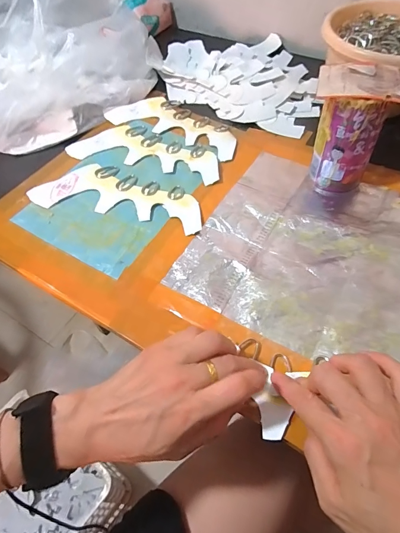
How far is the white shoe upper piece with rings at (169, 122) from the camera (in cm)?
51.8
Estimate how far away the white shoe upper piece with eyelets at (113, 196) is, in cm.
44.1
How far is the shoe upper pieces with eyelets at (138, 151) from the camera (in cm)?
49.1
